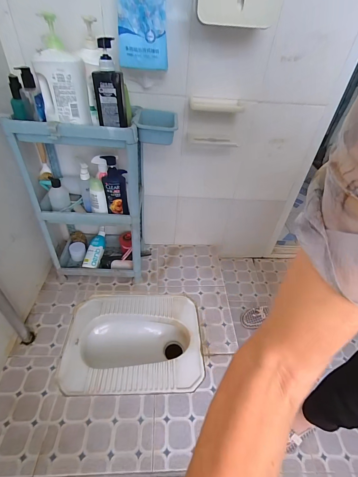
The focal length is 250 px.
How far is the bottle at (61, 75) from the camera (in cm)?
65.6
